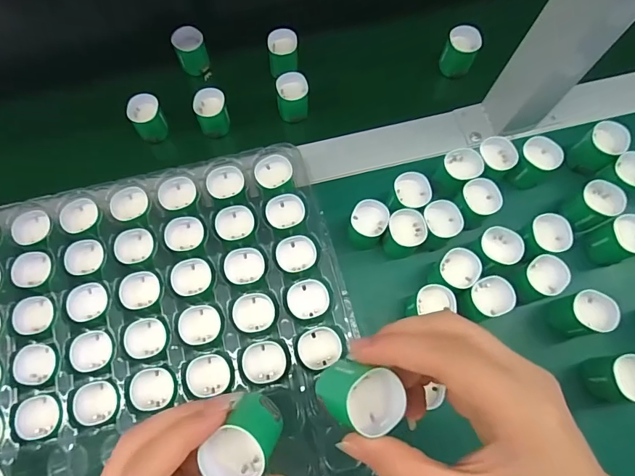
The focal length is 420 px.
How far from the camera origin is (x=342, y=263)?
13.95 inches

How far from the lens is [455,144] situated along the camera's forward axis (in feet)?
1.299

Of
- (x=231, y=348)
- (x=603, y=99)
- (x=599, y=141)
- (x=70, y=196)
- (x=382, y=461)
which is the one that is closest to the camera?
(x=382, y=461)

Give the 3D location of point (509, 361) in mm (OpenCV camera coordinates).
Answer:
(79, 51, 182)

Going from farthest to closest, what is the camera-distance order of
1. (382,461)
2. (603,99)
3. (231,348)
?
(603,99) > (231,348) > (382,461)

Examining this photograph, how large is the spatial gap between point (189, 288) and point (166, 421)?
5.78 inches

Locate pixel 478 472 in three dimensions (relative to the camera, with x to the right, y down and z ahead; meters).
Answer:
(0.064, 0.094, 0.174)

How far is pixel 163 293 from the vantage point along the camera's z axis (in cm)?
30.0

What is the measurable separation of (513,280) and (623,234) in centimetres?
10.4

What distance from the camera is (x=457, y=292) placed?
12.49 inches

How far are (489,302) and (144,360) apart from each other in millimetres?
254

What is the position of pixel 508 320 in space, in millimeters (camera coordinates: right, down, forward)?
(150, 66, 349)

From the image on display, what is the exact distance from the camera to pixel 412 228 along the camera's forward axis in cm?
33.6

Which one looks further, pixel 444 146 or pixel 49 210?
pixel 444 146

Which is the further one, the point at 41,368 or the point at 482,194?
the point at 482,194

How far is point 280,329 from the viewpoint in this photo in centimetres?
29.4

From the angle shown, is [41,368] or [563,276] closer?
[41,368]

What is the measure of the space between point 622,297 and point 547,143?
0.140 metres

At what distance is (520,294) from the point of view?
1.046 ft

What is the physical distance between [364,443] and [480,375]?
56mm

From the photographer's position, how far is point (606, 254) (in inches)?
13.93

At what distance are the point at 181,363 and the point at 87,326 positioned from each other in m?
0.080

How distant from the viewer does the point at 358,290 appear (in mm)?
353
